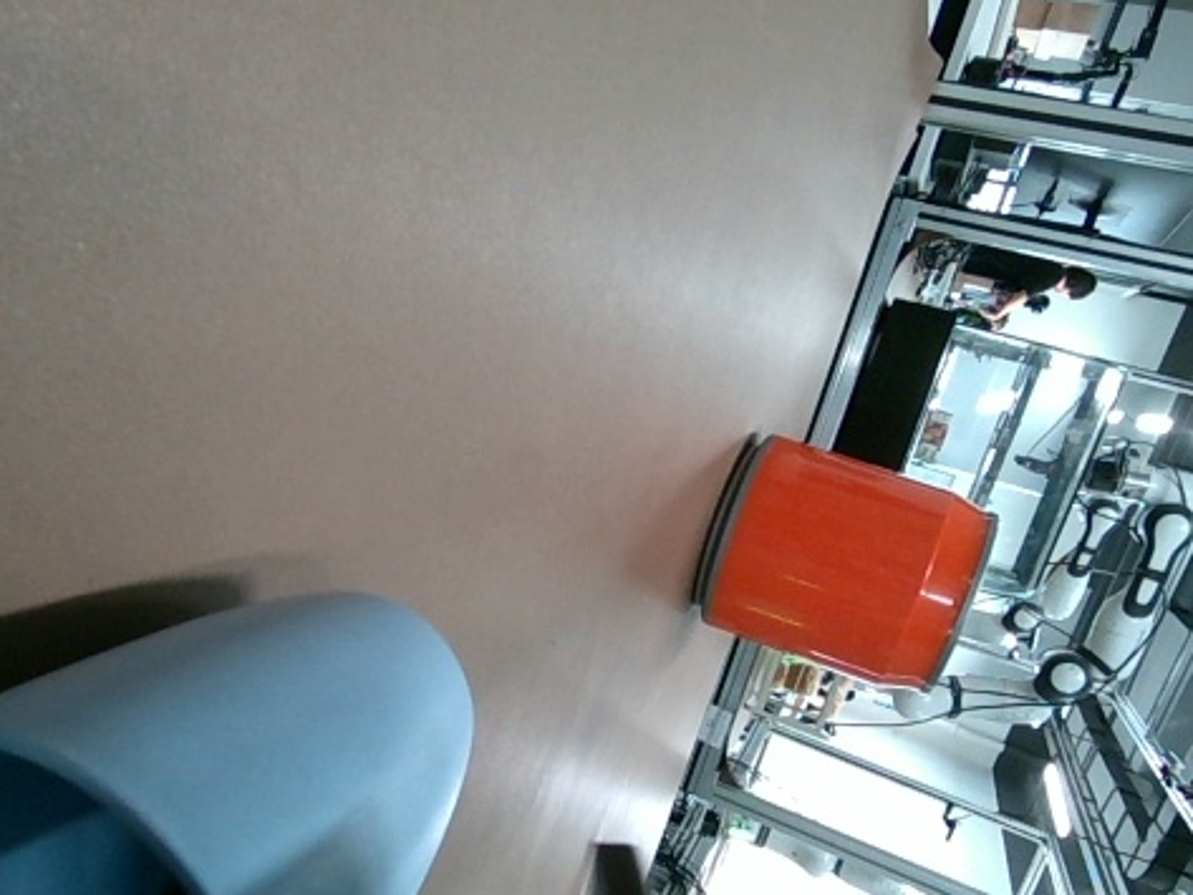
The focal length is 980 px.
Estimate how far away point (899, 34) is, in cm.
80.2
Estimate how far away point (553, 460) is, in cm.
38.4
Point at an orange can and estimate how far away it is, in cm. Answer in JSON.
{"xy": [843, 563], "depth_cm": 75.6}
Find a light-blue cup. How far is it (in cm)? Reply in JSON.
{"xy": [261, 757], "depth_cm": 13.9}
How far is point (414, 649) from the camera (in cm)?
19.8
